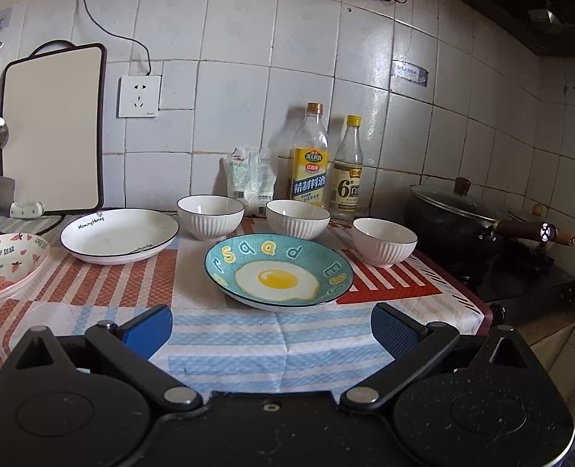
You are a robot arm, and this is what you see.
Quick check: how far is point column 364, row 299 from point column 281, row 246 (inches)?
6.3 inches

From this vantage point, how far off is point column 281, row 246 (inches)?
19.5 inches

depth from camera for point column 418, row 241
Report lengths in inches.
25.5 inches

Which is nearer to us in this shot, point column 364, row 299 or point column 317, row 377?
point column 317, row 377

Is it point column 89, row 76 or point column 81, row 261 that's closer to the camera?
point column 81, row 261

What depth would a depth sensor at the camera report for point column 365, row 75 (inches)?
26.0 inches

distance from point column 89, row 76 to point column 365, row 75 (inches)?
24.6 inches

